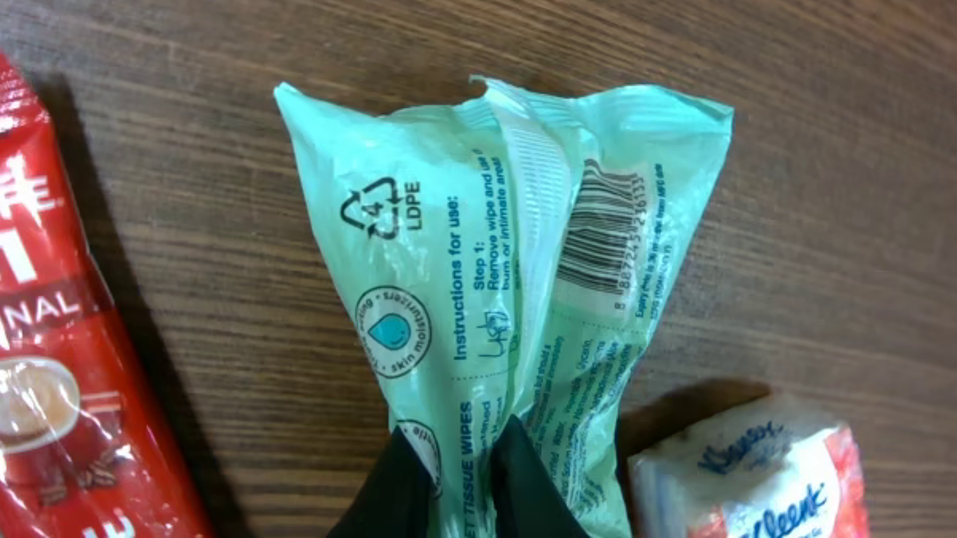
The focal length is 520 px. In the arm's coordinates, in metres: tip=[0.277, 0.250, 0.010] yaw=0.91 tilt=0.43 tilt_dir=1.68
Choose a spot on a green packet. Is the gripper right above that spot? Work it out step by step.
Green packet: pixel (508, 204)
Spot straight below the gripper: (462, 439)
Error right in the image ~ 0.005 m
Error up in the image ~ 0.044 m
Image right, in the arm's axes = (cos(yaw), sin(yaw)) = (cos(0.91), sin(0.91)) = (0.614, 0.790)
Image up, in the arm's axes = (-sin(yaw), cos(yaw)) = (-0.790, 0.614)
Move = error right * image right + error up * image up = 0.005 * (0.614, 0.790) + 0.044 * (-0.790, 0.614) = (-0.032, 0.031) m
Goal = tip + move = (0.277, 0.250) + (-0.032, 0.031) = (0.245, 0.281) m
Length of the move = sqrt((-0.032)**2 + 0.031**2) = 0.045 m
Lined up (within 0.02 m)? 0.045 >= 0.02, so no
